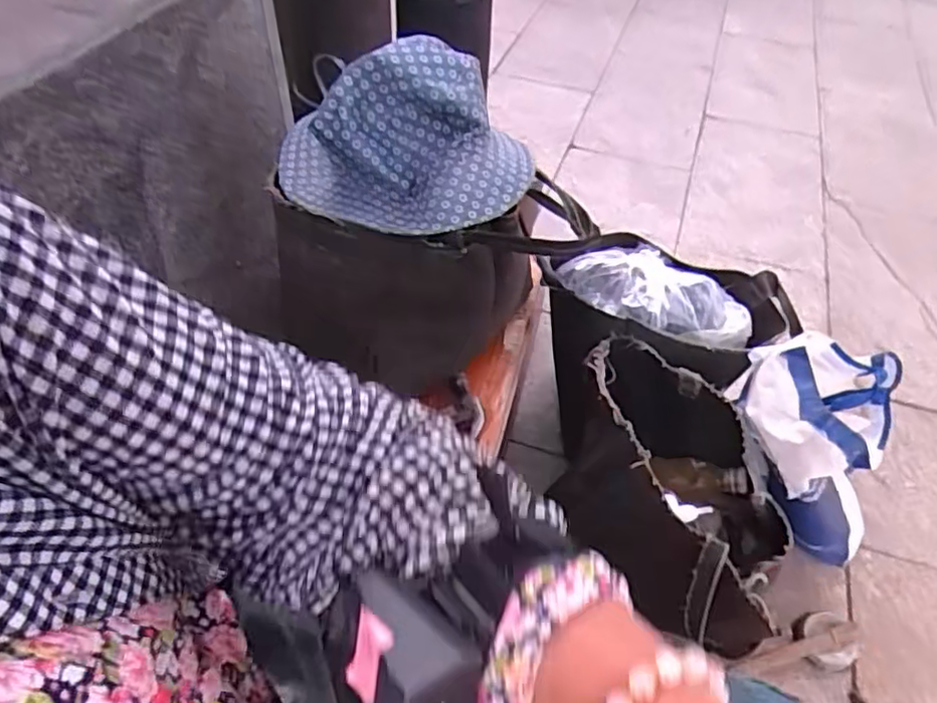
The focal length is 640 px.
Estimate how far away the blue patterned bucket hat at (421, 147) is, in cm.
70.0
